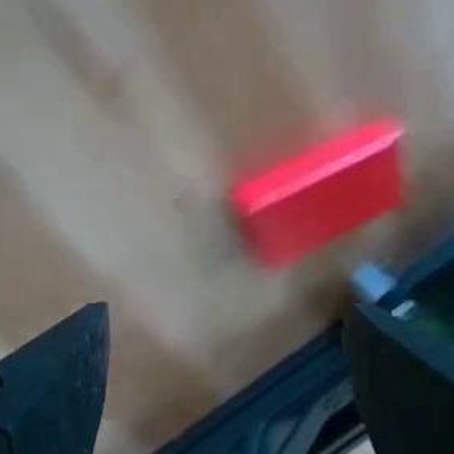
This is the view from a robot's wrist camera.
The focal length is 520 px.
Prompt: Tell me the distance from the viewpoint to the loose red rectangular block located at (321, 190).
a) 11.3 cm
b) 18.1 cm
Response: b

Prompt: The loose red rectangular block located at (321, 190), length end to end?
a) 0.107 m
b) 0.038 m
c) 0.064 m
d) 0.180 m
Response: c

